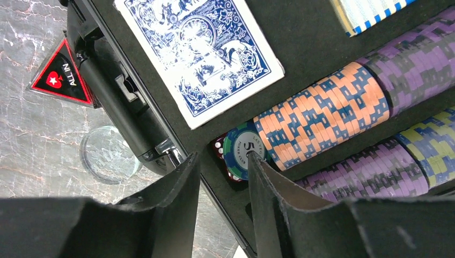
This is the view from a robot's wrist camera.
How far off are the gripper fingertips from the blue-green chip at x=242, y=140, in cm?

1.6

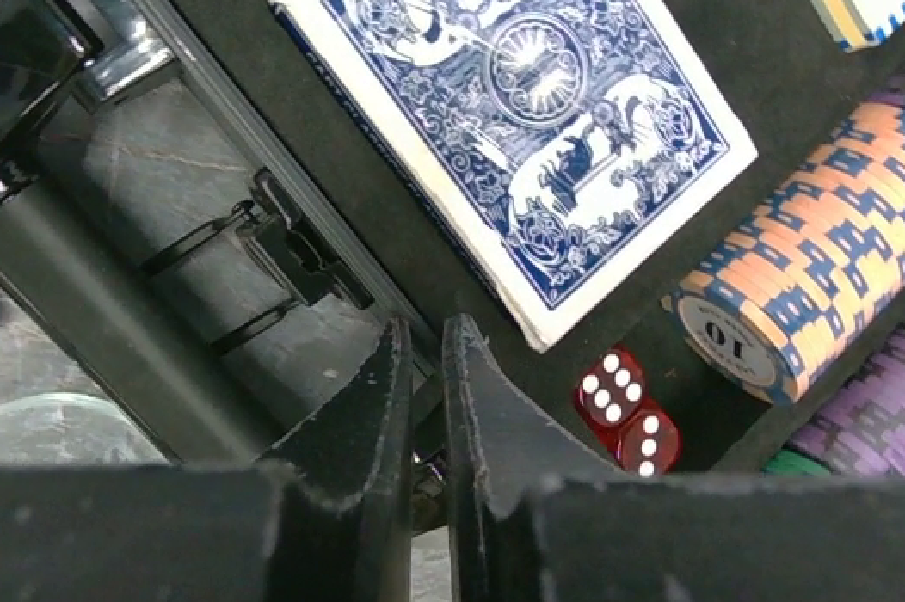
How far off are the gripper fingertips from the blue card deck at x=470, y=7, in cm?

6.3

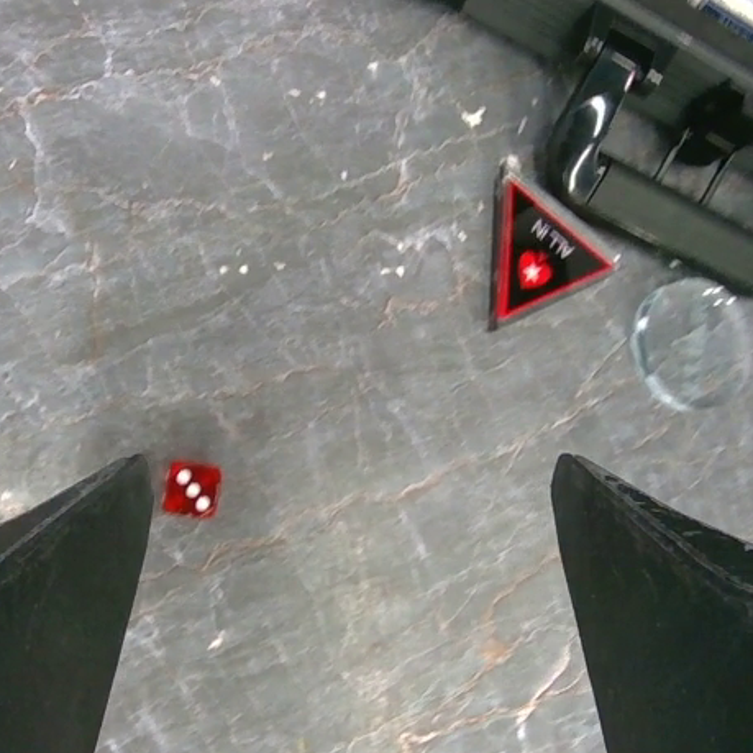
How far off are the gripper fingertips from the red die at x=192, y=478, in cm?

9.9

